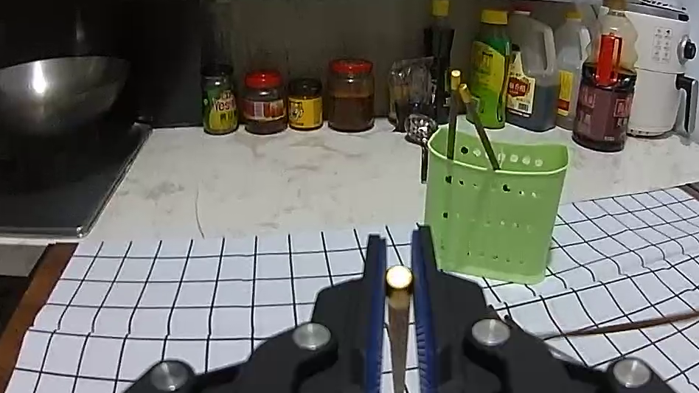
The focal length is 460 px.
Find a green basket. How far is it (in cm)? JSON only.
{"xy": [491, 221], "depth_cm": 44.3}
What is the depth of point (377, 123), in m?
0.928
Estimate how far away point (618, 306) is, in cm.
40.7
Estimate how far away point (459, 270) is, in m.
0.470
